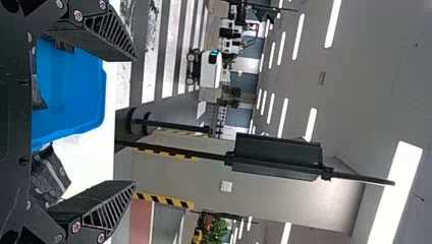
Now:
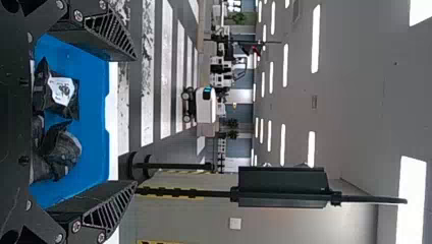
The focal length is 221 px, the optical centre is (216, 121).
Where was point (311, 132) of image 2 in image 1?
[313, 109]
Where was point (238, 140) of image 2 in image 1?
[239, 110]
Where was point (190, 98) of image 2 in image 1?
[195, 60]
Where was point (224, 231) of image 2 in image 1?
[215, 192]
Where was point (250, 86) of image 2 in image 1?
[258, 56]
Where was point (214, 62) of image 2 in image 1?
[224, 25]
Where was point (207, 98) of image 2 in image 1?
[213, 62]
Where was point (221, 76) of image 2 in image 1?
[230, 42]
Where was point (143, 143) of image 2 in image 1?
[143, 100]
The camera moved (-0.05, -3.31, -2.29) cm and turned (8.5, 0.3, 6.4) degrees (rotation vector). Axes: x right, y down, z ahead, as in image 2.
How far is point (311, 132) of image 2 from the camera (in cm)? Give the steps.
Match in image 1: (313, 109)
Lens distortion: small
Corrected for the turn = (313, 109) rotated by (-8.5, -0.3, -6.4) degrees = (311, 131)
Shift in y = 131 - 132 = -1 px, too small to triangulate
Estimated depth ≈ 441.2 cm
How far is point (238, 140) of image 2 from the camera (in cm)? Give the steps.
Match in image 1: (239, 110)
Lens distortion: small
Corrected for the turn = (239, 110) rotated by (-8.5, -0.3, -6.4) degrees = (238, 140)
Shift in x = 238 - 238 = 0 px, too small to triangulate
Estimated depth ≈ 1170.4 cm
